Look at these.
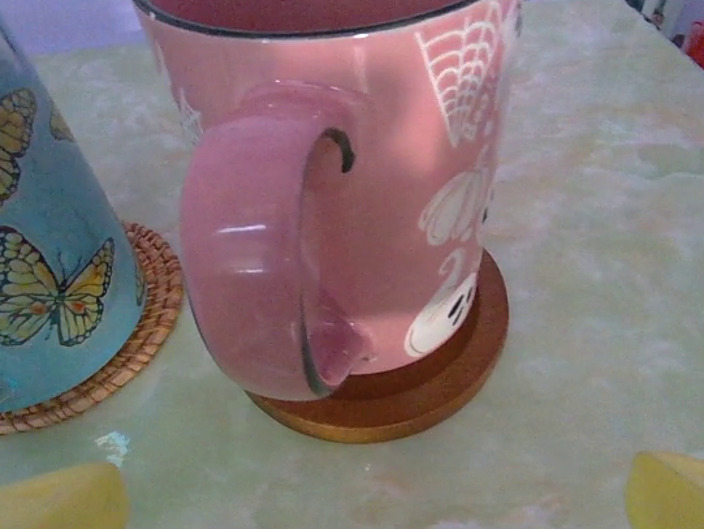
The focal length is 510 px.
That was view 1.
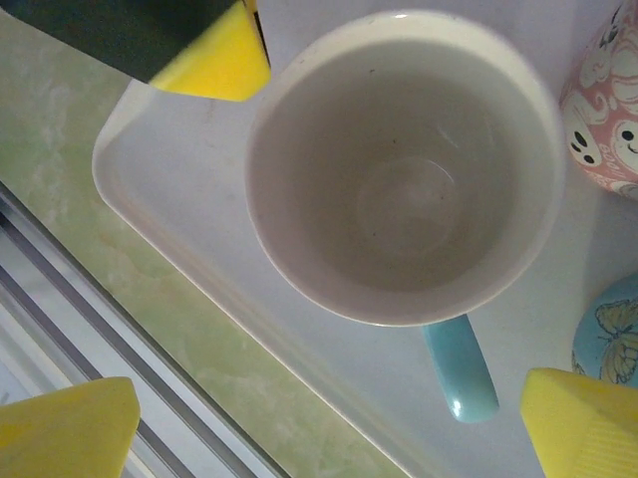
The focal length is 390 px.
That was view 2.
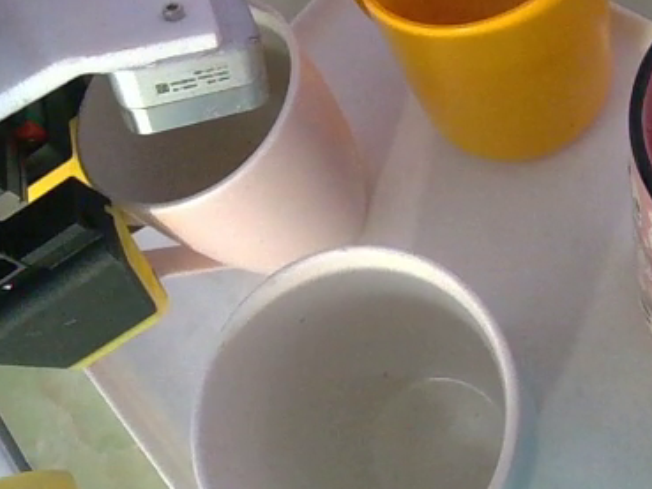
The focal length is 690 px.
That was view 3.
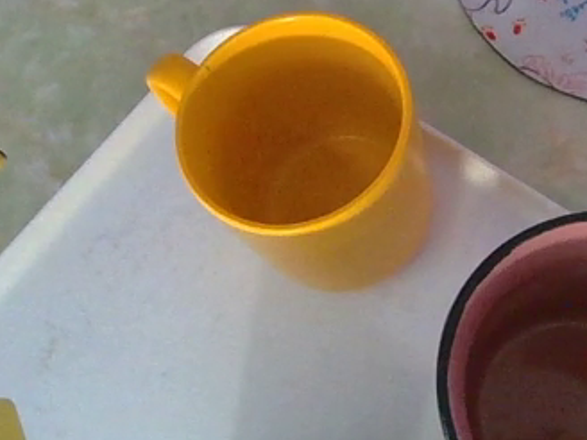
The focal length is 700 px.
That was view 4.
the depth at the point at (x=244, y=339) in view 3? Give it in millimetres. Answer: approx. 188 mm
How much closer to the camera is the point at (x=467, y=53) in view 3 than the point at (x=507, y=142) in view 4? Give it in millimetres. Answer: 103 mm
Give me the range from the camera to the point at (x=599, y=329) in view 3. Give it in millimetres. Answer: approx. 245 mm
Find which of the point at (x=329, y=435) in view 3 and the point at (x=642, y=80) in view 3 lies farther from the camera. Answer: the point at (x=329, y=435) in view 3
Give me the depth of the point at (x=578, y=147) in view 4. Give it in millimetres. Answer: approx. 302 mm
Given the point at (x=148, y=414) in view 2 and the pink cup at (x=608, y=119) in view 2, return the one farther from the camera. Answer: the point at (x=148, y=414) in view 2
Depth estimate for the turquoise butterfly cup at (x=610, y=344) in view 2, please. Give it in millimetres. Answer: approx. 139 mm
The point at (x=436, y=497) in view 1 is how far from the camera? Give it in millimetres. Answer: approx. 153 mm
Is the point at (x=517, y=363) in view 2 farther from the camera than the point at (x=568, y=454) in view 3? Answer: no
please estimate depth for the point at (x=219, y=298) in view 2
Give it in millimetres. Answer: approx. 219 mm
